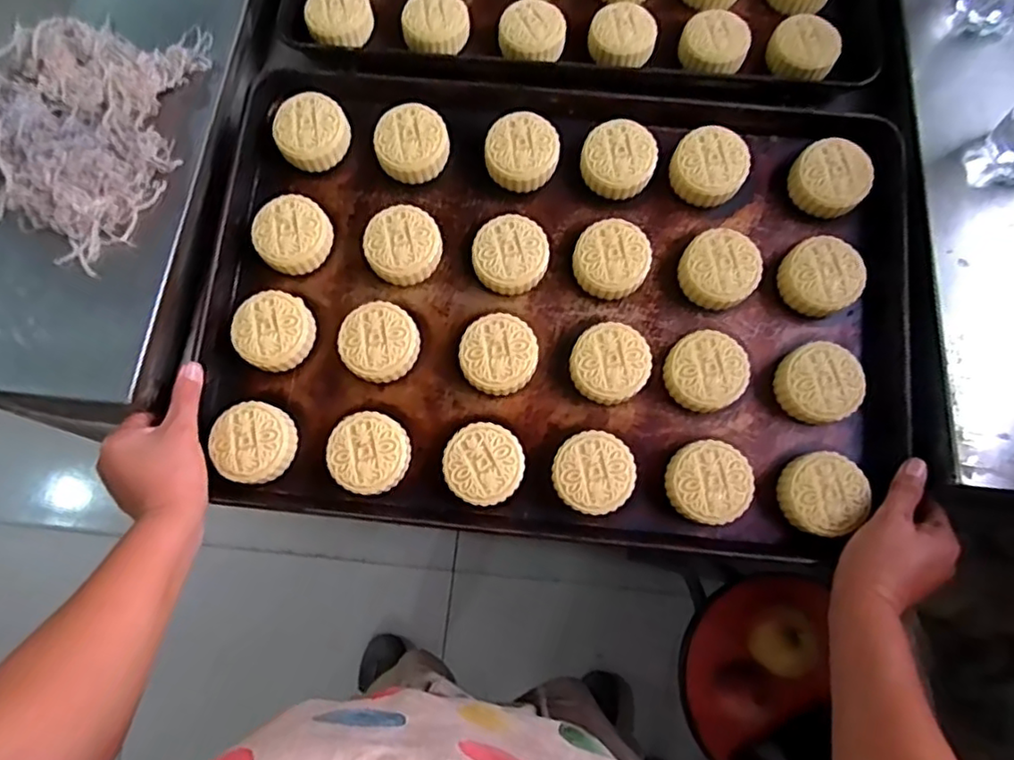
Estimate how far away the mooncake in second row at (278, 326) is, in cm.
54.3
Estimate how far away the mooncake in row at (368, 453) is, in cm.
52.2
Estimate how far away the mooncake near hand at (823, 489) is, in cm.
50.5
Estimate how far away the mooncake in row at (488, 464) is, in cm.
51.7
